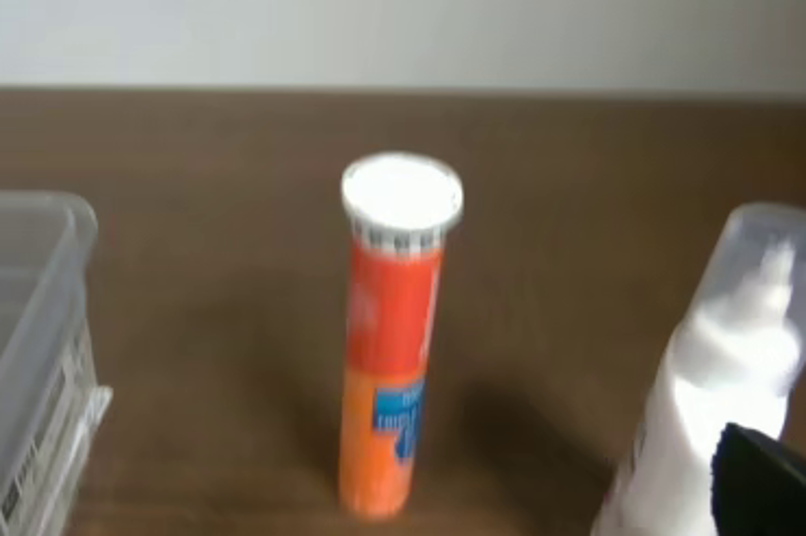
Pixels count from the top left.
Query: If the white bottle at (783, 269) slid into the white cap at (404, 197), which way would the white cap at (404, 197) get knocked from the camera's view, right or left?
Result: Left
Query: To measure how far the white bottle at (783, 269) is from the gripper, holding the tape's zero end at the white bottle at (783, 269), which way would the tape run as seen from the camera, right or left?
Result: Left
